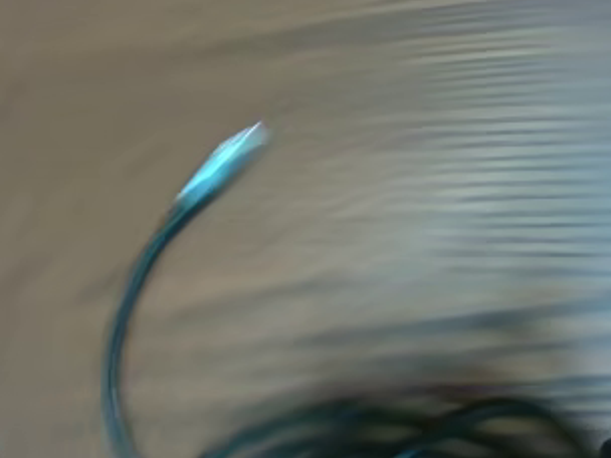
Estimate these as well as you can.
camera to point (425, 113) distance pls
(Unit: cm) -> The range from the camera to point (425, 113) is 22.0 cm.
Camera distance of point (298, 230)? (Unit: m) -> The camera sees point (298, 230) at a depth of 0.231 m.
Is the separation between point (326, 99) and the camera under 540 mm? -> Yep.
